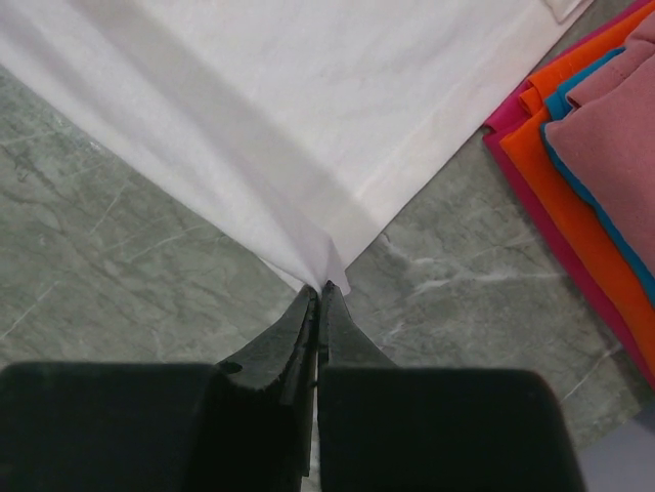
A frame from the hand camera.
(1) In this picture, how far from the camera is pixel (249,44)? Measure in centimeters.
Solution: Estimated at 19.5 centimeters.
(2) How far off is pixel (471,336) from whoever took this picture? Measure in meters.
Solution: The camera is 0.252 meters from pixel (471,336).
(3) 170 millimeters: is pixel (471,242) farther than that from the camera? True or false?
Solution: true
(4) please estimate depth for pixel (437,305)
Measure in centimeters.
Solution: 24.4 centimeters from the camera.
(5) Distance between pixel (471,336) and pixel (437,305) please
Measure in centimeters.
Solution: Estimated: 3.2 centimeters.
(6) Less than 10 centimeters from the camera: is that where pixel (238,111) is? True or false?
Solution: false
